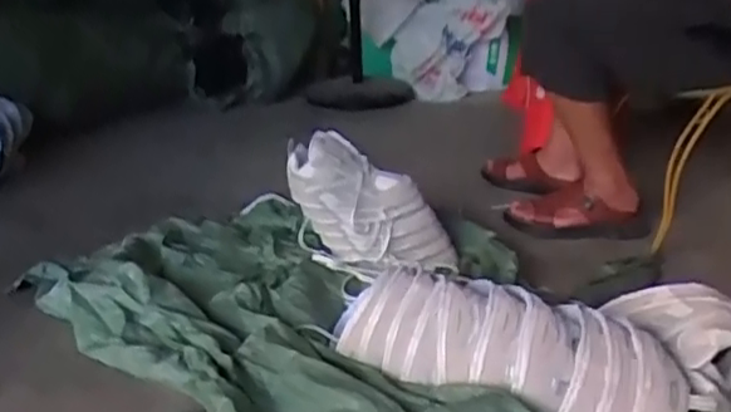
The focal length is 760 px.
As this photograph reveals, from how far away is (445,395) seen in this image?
84.0cm

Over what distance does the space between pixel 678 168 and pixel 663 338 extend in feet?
1.54

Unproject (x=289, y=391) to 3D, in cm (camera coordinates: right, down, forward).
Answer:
(-8.9, 21.8, 89.4)

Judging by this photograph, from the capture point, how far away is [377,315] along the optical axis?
942mm

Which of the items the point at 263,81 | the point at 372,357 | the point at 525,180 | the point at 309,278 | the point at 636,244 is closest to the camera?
the point at 372,357

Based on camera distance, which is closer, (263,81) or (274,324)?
(274,324)

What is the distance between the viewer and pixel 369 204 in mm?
1322

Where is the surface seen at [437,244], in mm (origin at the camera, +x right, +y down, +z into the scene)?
(129, 68, 1355)

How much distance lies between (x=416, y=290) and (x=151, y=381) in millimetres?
388

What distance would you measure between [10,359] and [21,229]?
50.9cm

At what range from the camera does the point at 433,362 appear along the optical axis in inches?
34.62

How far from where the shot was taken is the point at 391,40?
2.67m

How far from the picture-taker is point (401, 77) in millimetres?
2869

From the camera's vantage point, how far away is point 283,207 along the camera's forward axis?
1534mm

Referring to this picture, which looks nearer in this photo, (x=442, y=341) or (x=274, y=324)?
(x=442, y=341)

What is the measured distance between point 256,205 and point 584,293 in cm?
69.7

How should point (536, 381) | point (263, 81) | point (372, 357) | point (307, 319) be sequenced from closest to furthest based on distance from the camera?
point (536, 381)
point (372, 357)
point (307, 319)
point (263, 81)

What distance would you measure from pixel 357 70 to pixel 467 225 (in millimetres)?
1454

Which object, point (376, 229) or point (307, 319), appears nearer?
point (307, 319)

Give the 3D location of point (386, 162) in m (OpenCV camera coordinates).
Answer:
(0.079, -0.166, 2.909)

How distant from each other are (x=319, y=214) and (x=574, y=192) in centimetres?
58.0

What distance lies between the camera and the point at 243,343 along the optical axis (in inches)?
40.53

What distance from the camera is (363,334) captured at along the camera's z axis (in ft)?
3.14
